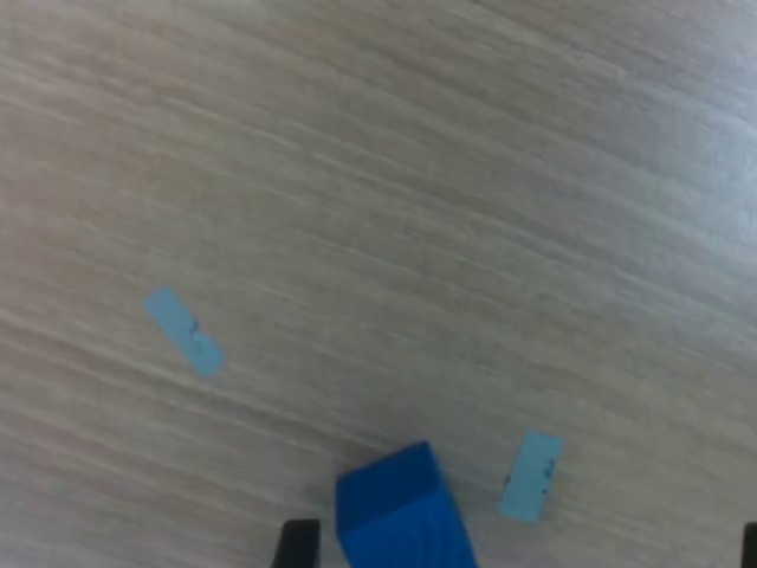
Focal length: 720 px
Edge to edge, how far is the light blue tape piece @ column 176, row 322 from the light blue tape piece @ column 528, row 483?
Approximately 0.08 meters.

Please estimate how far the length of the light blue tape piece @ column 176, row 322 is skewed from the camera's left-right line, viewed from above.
Approximately 55°.

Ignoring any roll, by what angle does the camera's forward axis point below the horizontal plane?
Approximately 78°.

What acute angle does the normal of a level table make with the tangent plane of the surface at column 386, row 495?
Approximately 3°.

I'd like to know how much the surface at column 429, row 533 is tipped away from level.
Approximately 8°.

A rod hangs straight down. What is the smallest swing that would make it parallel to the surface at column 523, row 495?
Approximately 90°.

